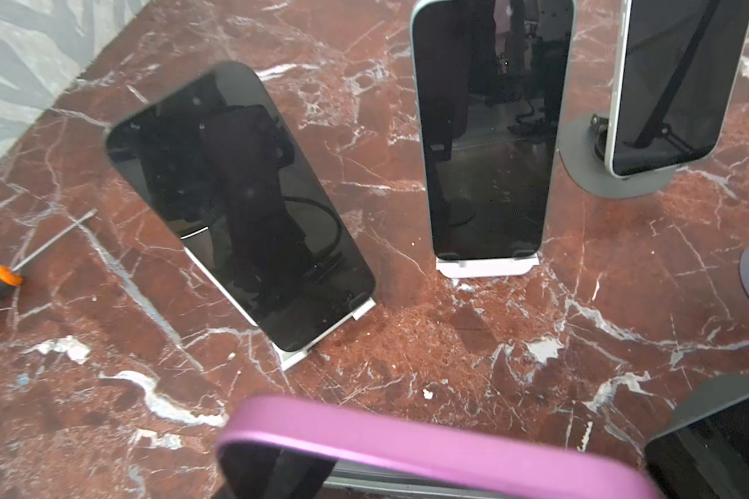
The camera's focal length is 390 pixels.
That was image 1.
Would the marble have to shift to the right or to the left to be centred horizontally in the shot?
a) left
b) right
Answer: b)
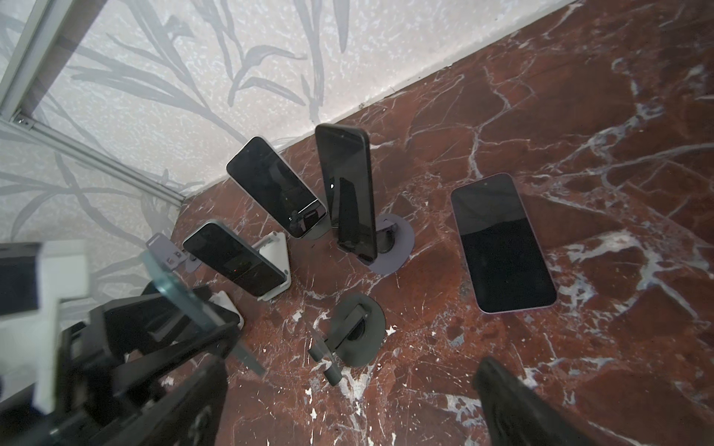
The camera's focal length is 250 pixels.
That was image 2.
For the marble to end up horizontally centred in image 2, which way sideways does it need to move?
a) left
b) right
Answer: a)
